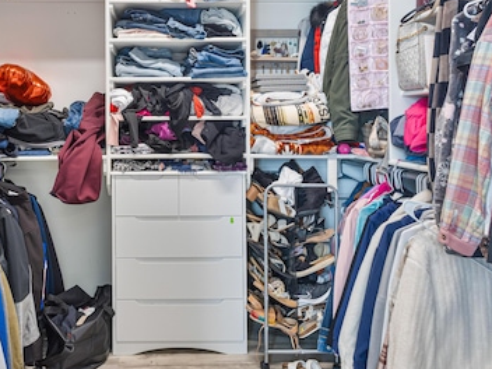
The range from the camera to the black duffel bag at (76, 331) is 2.5m.
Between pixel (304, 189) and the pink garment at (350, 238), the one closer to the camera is the pink garment at (350, 238).
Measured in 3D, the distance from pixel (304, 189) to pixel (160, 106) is 0.8m.
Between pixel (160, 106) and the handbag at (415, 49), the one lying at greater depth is pixel (160, 106).
